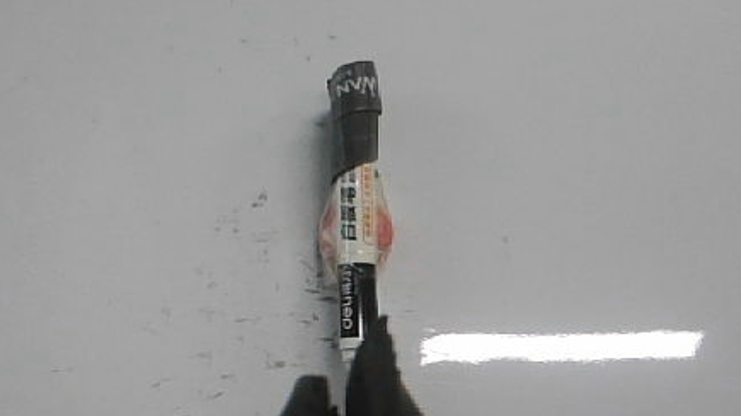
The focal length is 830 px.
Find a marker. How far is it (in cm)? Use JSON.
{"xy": [356, 222], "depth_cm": 31.7}
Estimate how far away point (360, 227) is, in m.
0.32
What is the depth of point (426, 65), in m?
0.36
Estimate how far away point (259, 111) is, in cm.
35.4
